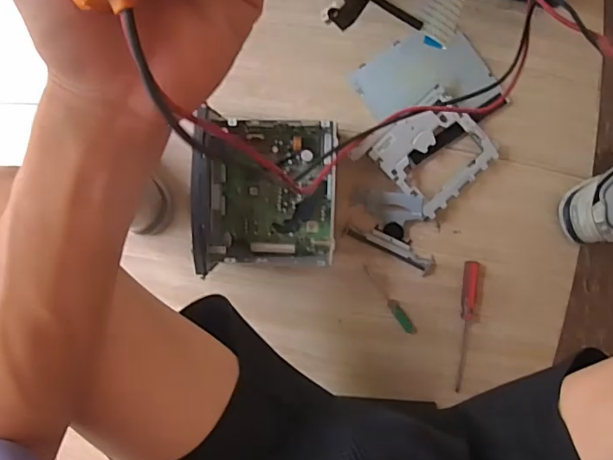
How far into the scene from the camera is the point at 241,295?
75.7cm

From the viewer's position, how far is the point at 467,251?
28.27 inches

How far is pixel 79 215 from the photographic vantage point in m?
0.21

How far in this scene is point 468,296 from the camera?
2.348ft

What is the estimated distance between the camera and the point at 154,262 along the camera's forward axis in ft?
2.43

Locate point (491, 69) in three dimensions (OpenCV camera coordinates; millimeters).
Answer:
(256, -225, 682)

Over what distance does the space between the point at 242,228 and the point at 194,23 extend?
53.3 cm

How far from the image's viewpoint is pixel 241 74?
2.416 feet

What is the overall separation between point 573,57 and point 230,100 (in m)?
0.50

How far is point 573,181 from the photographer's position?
2.274 feet

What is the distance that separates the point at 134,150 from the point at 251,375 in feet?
1.13

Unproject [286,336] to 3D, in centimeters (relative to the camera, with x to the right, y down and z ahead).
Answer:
(-2.9, 15.4, 75.7)

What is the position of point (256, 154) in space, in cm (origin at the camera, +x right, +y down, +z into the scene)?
(-6.6, -10.0, 69.6)

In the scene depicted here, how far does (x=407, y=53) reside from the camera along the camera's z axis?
0.68 metres

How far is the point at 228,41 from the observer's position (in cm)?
19.3
